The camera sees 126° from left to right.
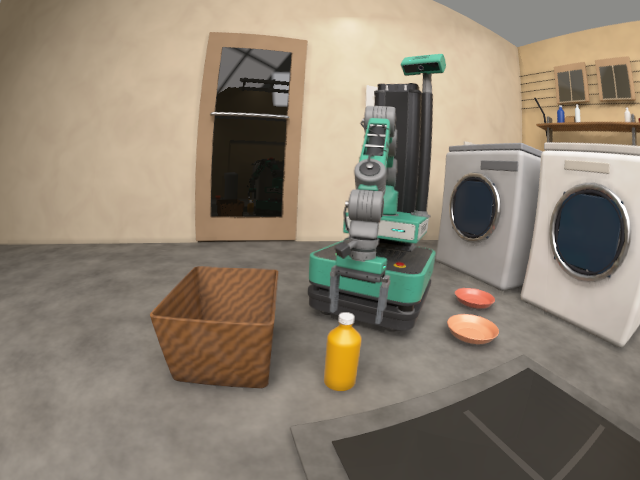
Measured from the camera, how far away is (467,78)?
2.725 m

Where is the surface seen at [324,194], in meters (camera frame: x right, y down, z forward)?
(0.040, -0.400, 2.535)

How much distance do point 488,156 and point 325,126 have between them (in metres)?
1.396

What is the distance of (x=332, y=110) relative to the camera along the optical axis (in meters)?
2.387

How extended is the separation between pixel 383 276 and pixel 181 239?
6.736ft

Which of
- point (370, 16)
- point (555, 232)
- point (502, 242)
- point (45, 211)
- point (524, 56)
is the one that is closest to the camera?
point (555, 232)

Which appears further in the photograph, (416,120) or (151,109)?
(151,109)

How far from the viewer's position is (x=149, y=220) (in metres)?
2.129

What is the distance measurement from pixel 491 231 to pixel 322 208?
1.450 meters

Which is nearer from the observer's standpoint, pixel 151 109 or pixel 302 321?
pixel 302 321

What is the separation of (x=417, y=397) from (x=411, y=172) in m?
0.936

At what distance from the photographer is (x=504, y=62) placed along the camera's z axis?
9.352 feet

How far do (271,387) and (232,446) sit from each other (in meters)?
0.231

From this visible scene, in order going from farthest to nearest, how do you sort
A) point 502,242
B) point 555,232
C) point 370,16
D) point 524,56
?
point 524,56 → point 370,16 → point 502,242 → point 555,232

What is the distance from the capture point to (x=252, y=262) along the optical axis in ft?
6.096

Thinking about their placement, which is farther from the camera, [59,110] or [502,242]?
[59,110]

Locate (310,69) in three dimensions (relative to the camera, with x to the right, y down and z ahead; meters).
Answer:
(-0.083, -1.491, 2.246)

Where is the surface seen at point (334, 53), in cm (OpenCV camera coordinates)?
(13.2, -169.3, 226.7)

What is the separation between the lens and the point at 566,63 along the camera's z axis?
2.215m

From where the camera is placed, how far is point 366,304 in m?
1.054

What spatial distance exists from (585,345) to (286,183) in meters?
2.309

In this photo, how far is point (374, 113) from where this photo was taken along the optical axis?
807 millimetres

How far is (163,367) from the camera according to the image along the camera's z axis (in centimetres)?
73.0
